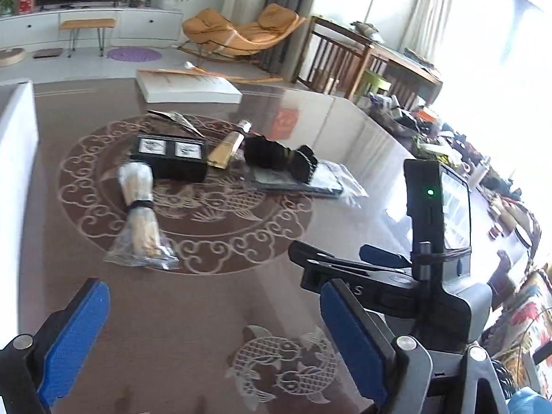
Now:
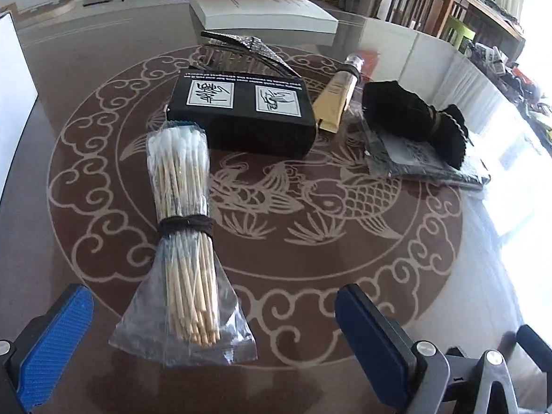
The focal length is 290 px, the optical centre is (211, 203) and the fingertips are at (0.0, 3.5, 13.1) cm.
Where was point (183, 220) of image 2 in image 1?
[141, 201]
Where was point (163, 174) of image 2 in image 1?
[129, 183]
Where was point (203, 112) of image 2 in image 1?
[148, 156]
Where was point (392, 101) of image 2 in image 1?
[259, 148]
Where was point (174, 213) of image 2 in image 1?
[136, 199]
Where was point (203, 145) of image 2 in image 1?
[149, 171]
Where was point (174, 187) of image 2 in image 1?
[136, 188]
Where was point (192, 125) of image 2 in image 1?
[143, 162]
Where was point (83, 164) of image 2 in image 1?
[79, 182]
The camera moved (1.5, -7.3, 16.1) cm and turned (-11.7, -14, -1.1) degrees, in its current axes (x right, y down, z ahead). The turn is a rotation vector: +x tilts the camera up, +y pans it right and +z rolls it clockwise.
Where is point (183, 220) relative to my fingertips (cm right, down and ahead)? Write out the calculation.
Same point in image 1: (141, 201)
Lens distortion: small
With the camera's turn undone = (141, 201) rotated by (11.7, 14, 1.1) degrees = (213, 141)
Parallax in y = 141 − 220 = -79 px
Pixels from centre = 141 − 203 = -62 px
Depth = (focal length × move down − pixels from centre × move ahead) / parallax = (290 × (-7.3) − (-62) × 16.1) / (-79) = (-2117 − (-998.2)) / (-79) = -1118.8 / (-79) = 14.2 cm
Right of the camera = (x − centre x) × depth / focal length = (183 − 211) × 14.2 / 290 = -1.4 cm
Down from the camera = (y − centre y) × depth / focal length = (220 − 203) × 14.2 / 290 = 0.8 cm
Offset = (right, down, depth) − fingertips = (-1.4, 0.8, 14.2) − (0.0, 3.5, 13.1) = (-1.4, -2.7, 1.1) cm
Would closing now pinch that exact spot? no
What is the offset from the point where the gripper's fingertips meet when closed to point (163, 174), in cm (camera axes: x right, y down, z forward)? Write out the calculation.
Same point in image 1: (129, 183)
Lens distortion: small
With the camera's turn undone = (129, 183) rotated by (11.7, 14, 1.1) degrees = (202, 123)
Parallax in y = 123 − 174 = -51 px
Pixels from centre = 123 − 203 = -80 px
Depth = (focal length × move down − pixels from centre × move ahead) / parallax = (290 × (-7.3) − (-80) × 16.1) / (-51) = (-2117 − (-1288)) / (-51) = -829 / (-51) = 16.3 cm
Right of the camera = (x − centre x) × depth / focal length = (163 − 211) × 16.3 / 290 = -2.7 cm
Down from the camera = (y − centre y) × depth / focal length = (174 − 203) × 16.3 / 290 = -1.6 cm
Offset = (right, down, depth) − fingertips = (-2.7, -1.6, 16.3) − (0.0, 3.5, 13.1) = (-2.7, -5.1, 3.2) cm
Would closing now pinch that exact spot? no
